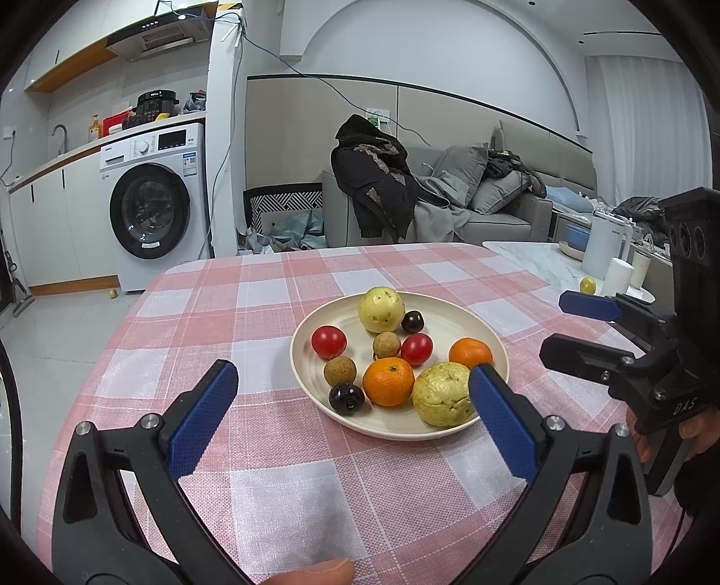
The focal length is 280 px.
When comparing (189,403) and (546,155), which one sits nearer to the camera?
(189,403)

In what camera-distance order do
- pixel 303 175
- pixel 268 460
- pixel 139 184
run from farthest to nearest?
pixel 303 175
pixel 139 184
pixel 268 460

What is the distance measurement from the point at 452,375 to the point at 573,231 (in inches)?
44.29

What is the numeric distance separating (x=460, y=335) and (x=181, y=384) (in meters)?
0.284

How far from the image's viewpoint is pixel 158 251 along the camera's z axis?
1.097 metres

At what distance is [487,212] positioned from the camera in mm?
1488

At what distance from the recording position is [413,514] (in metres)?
0.120

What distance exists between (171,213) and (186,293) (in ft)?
3.733

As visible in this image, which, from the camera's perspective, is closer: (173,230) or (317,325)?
(317,325)

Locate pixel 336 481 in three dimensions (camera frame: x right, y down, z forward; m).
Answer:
(-0.010, 0.128, 0.144)

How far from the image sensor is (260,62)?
4.361ft

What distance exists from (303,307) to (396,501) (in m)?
0.251

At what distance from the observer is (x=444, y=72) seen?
5.304 feet

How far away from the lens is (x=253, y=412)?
0.192 metres

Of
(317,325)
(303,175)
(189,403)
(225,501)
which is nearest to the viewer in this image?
(189,403)

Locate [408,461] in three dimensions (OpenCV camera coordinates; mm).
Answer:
(39, 123, 158)

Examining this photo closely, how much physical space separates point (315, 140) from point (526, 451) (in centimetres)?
191.6

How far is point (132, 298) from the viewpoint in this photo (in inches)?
46.33

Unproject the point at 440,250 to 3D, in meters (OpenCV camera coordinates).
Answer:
(0.183, -0.065, 0.555)

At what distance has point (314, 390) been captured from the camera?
0.206 meters

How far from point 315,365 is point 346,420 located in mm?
84

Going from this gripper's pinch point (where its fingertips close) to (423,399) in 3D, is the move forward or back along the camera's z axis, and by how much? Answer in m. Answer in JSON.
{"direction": "forward", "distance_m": 0.037}

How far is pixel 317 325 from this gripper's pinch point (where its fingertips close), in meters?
0.152

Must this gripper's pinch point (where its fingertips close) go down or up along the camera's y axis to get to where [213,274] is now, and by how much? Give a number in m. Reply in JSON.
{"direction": "up", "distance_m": 0.046}

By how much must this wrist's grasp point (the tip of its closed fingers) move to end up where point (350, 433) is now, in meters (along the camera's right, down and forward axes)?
(-0.001, 0.076, 0.051)

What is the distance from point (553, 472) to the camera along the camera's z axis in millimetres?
42

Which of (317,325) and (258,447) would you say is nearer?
(258,447)
